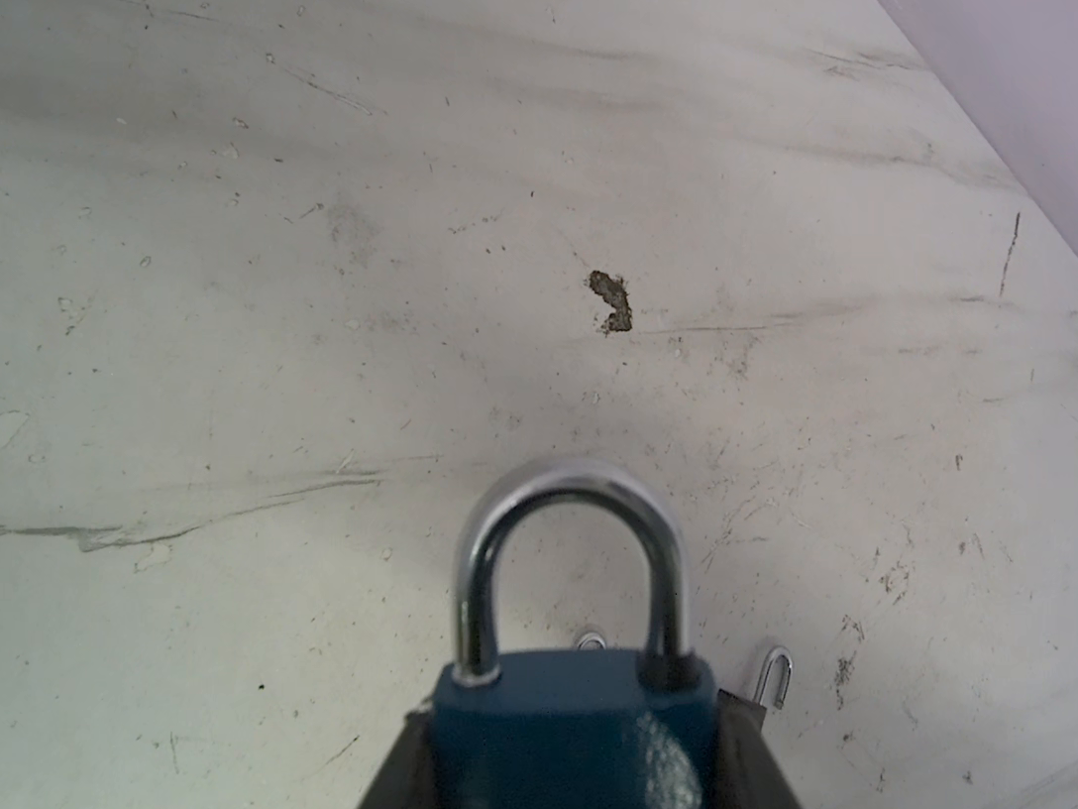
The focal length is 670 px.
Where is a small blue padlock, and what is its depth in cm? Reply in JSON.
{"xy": [575, 738], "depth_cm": 8.4}
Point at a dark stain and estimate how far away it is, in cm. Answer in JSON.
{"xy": [601, 283], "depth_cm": 31.8}
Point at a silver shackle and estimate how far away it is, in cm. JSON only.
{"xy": [555, 481], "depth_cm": 8.6}
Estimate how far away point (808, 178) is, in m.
0.398
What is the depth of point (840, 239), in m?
0.410
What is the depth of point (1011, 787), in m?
0.488
